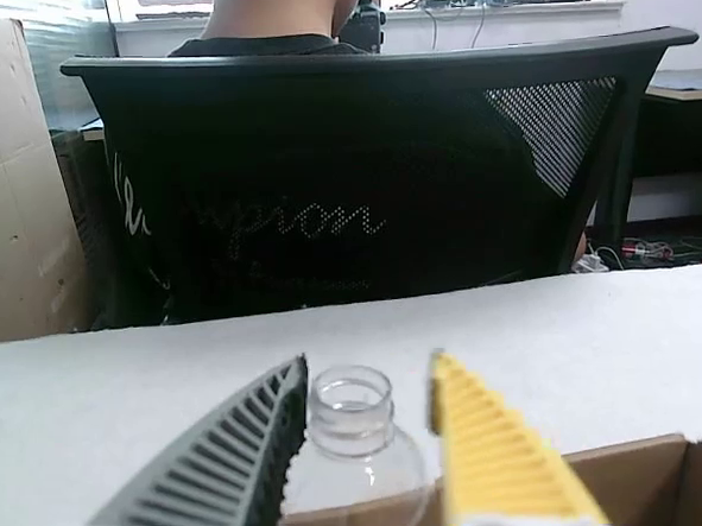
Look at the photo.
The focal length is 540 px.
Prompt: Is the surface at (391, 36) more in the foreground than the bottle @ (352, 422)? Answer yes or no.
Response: No

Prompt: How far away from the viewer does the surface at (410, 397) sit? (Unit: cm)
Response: ~29.9 cm

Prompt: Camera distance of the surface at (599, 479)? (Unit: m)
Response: ~0.195 m

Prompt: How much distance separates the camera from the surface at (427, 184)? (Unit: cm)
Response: ~50.7 cm

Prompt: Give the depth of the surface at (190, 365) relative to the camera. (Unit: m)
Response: ~0.335 m

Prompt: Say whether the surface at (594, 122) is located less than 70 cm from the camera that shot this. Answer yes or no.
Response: Yes

